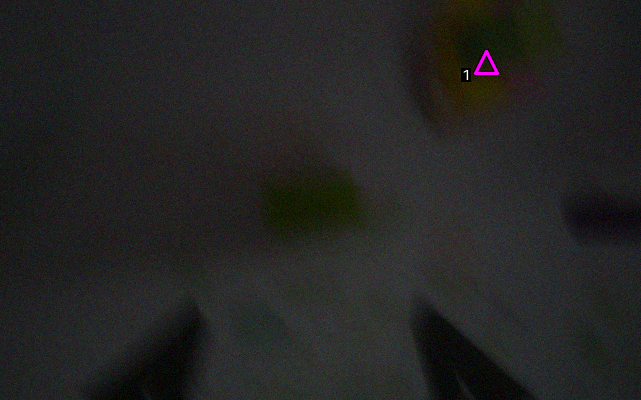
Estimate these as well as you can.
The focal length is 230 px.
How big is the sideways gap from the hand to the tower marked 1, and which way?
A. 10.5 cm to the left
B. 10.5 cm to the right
B. 10.5 cm to the right

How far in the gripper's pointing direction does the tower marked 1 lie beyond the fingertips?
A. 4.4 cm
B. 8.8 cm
B. 8.8 cm

